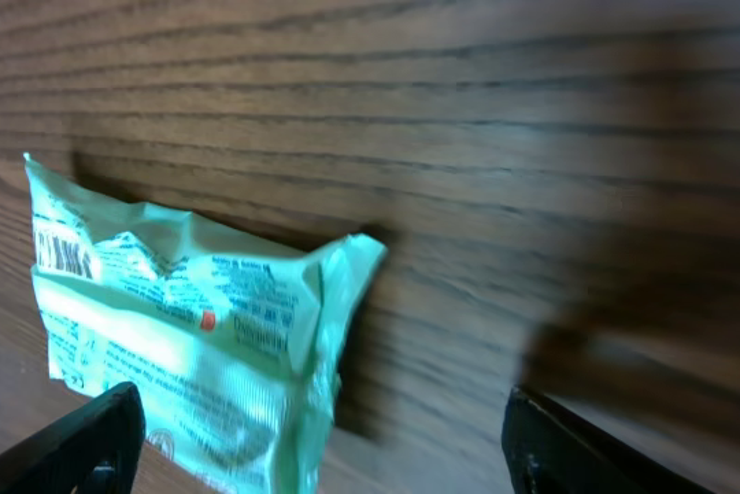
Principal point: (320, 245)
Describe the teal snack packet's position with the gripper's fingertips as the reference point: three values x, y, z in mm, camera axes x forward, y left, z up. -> 20, 32, 18
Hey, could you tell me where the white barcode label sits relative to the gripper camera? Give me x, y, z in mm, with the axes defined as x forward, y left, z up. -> 139, 82, -3
